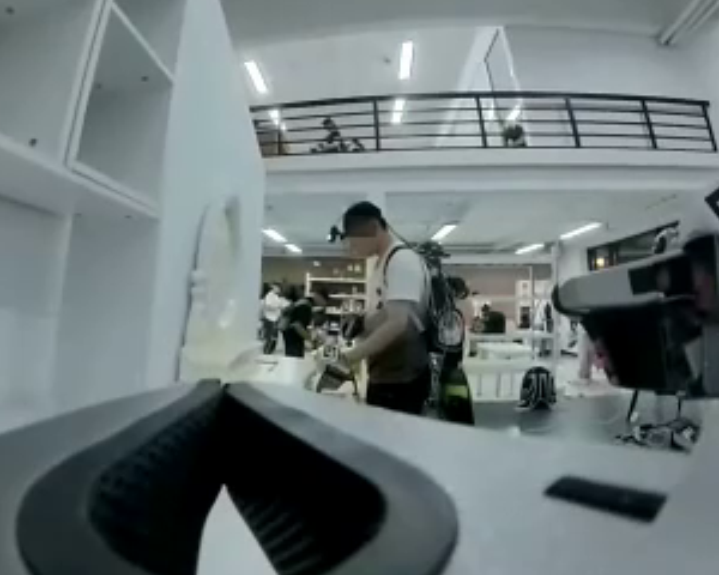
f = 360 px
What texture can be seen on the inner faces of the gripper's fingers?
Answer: The inner faces are black and ridged.
whats closer to the camera pixel (70,327) or pixel (327,104)
Reply in plain English.
Answer: That would be pixel (70,327).
How far does pixel (425,367) lie from the point of view of this shot? Reply in plain English.
Answer: Its depth is about 164 cm.
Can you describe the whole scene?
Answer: A black gripper is in the foreground over a pale surface, with white shelving on the left and a dark device on the right. Beyond it, a person in a cap and backpack stands in a large, bright room, with other people and shelves further back. An upper level with a black railing runs across the top.
What's the depth of pixel (10,324) in this frame? Reply in plain English.
Answer: Maybe 49 cm.
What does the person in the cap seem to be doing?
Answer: Handling something at a work surface
Check whether the distance from the camera to the railed mezzanine at (490,118) exceeds 300 cm. Reply YES or NO.
Answer: YES
